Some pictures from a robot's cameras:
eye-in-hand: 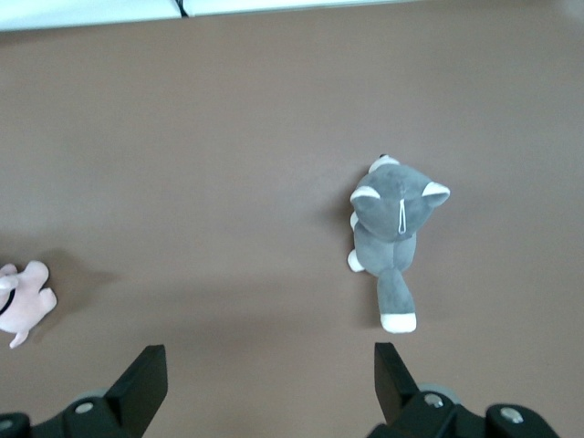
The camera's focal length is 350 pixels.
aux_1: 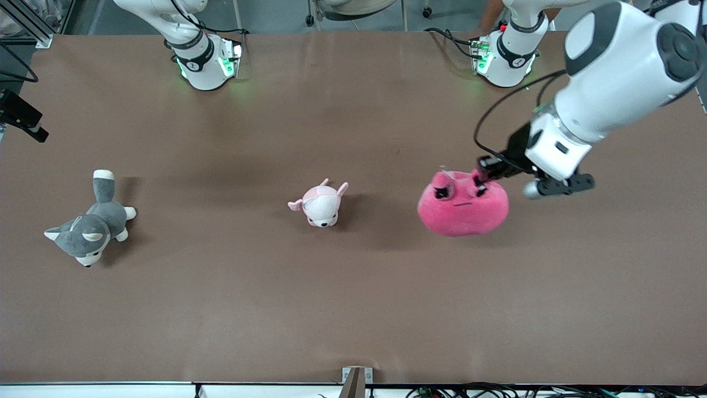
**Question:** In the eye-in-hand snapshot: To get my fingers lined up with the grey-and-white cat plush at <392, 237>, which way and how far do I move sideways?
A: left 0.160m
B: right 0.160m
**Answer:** B

